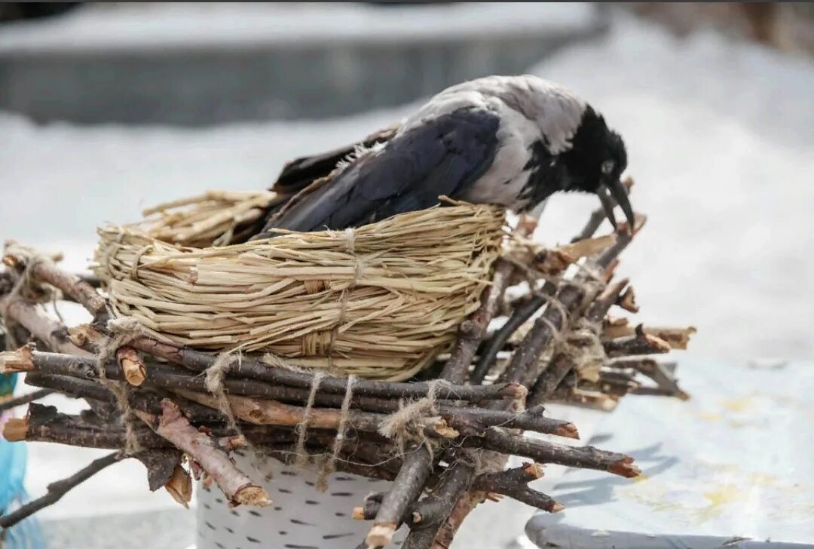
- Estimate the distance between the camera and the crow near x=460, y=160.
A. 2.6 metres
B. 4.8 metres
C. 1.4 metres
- C
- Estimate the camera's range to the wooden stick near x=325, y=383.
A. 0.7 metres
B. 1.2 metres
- B
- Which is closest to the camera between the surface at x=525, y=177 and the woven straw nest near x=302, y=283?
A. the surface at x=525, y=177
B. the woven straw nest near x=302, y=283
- B
